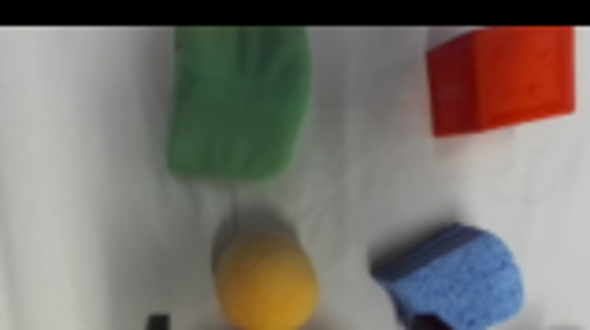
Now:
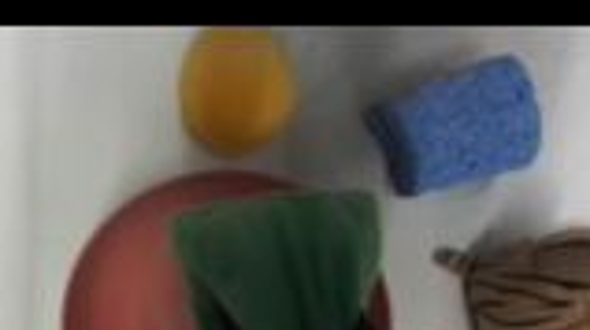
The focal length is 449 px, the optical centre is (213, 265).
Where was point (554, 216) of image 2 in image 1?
[539, 324]
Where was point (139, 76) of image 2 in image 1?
[175, 269]
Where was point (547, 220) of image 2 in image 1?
[534, 329]
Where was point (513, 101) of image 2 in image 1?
[498, 269]
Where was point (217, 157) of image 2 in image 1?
hidden
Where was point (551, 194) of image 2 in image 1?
[534, 309]
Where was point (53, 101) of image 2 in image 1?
[104, 301]
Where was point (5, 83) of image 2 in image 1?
[59, 293]
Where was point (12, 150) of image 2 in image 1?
out of view
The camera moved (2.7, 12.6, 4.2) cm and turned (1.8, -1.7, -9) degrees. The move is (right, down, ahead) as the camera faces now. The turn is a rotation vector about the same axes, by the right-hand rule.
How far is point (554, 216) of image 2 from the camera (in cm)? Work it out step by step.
Same point in image 1: (539, 324)
Lens distortion: small
Without the rotation = (539, 324) rotated by (-1.8, 1.7, 9) degrees = (547, 393)
Shift in y = 393 - 216 = 177 px
Pixels from centre = 393 - 265 = 128 px
Depth = (focal length * move down - pixels from centre * move ahead) / shift = (449 * 12.6 - 128 * 4.2) / 177 = (5657.4 - 537.6) / 177 = 5119.8 / 177 = 28.9 cm
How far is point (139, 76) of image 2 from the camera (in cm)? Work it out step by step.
Same point in image 1: (175, 269)
Lens distortion: small
Without the rotation = (175, 269) rotated by (-1.8, 1.7, 9) degrees = (187, 278)
Shift in y = 278 - 76 = 202 px
Pixels from centre = 278 - 265 = 13 px
Depth = (focal length * move down - pixels from centre * move ahead) / shift = (449 * 12.6 - 13 * 4.2) / 202 = (5657.4 - 54.6) / 202 = 5602.8 / 202 = 27.7 cm
